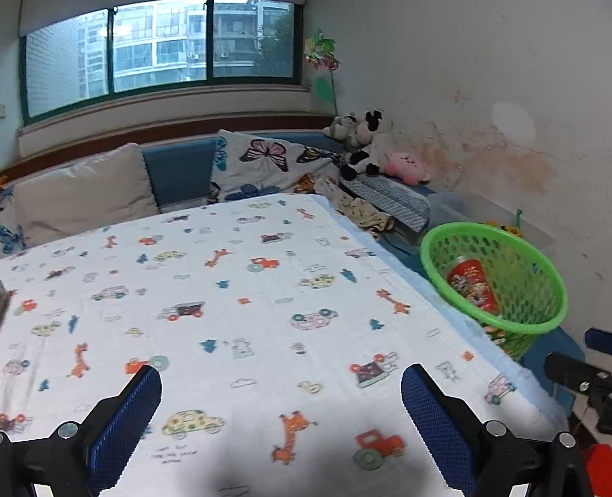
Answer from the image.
- Now determine: the cartoon-print cloth at (230, 293) or the red can at (472, 284), which is farther from the camera? Tell me briefly.
- That's the red can.
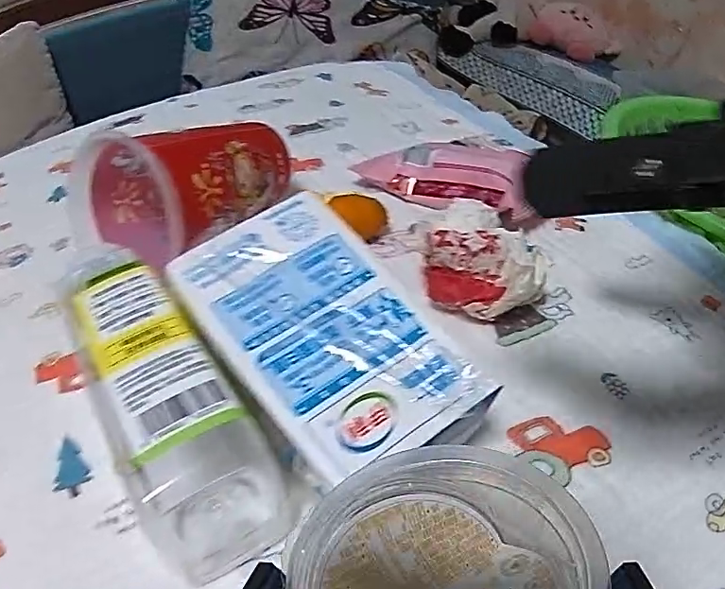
- Now determine: the crumpled wrapper at (489, 264) or the pink packet at (446, 174), which is farther from the camera? Tell me briefly.
- That's the pink packet.
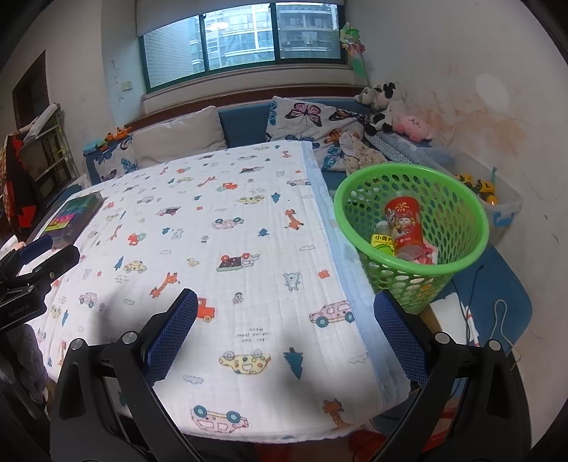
- Now determine: the green basket at (472, 244) or pixel (232, 202), which is farther from the camera? Tell me briefly.
- That's pixel (232, 202).
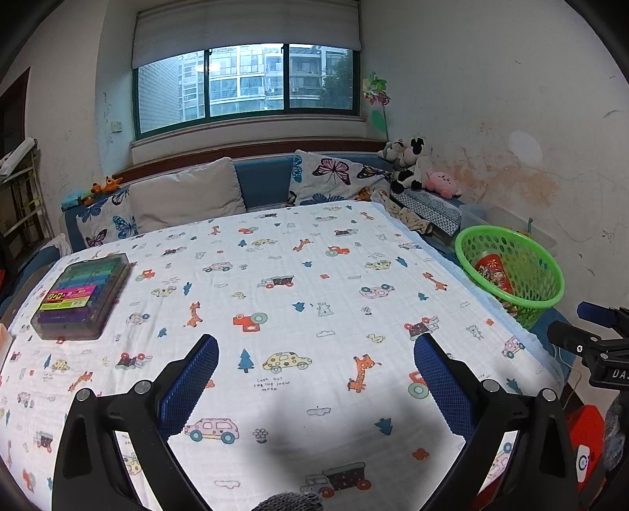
- Now determine: pixel (502, 140) or pixel (444, 157), which is farther from the camera? Tell me briefly.
- That's pixel (444, 157).
